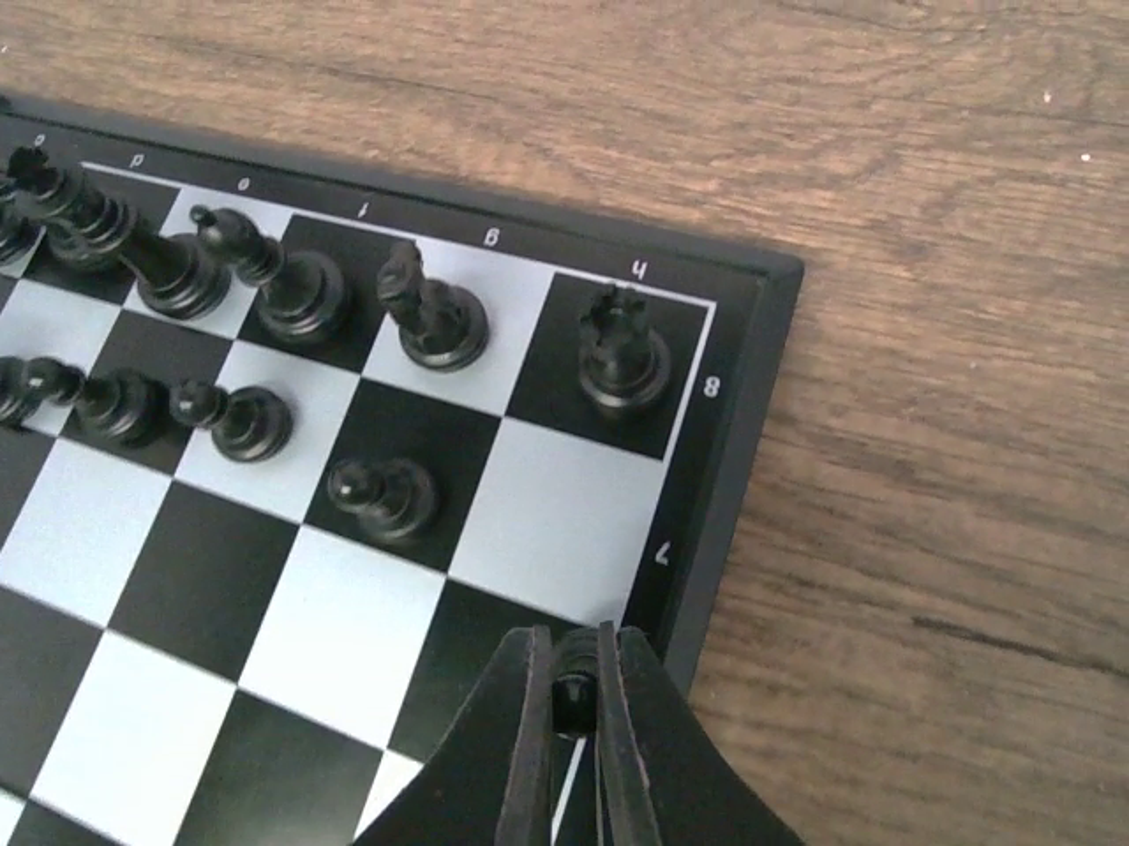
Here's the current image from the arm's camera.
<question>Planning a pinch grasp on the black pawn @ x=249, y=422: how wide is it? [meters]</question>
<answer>0.013 meters</answer>
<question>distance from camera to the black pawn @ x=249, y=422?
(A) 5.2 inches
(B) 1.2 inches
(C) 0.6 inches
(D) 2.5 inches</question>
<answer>A</answer>
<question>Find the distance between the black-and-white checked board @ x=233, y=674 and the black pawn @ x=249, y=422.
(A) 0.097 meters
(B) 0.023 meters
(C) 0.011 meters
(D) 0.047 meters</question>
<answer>D</answer>
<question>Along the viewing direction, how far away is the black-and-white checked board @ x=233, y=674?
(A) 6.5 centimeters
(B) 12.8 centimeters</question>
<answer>B</answer>
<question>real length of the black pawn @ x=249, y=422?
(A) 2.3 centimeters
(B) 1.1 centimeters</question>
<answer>A</answer>
